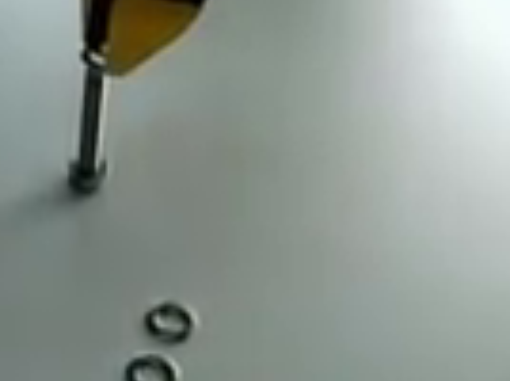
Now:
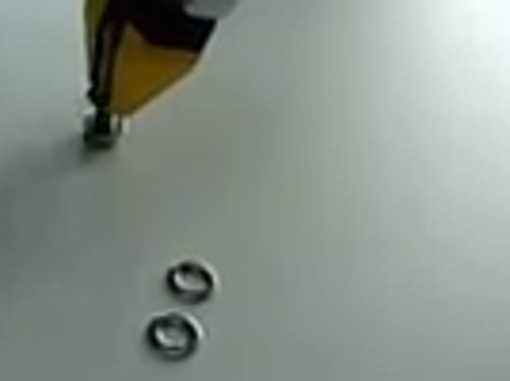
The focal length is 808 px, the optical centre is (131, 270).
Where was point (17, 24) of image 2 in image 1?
[4, 66]
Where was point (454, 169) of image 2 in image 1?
[438, 200]
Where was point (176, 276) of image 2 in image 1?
[156, 317]
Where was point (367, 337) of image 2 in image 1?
[345, 371]
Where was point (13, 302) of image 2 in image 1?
out of view
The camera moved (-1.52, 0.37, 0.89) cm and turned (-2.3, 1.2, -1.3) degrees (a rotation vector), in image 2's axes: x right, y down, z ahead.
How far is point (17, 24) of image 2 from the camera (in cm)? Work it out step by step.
In image 1: (4, 66)
Lens distortion: too large to triangulate
Depth by eye ≈ 44.1 cm
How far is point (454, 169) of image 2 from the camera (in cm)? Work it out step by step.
In image 1: (438, 200)
Lens distortion: too large to triangulate
Depth by eye ≈ 40.2 cm
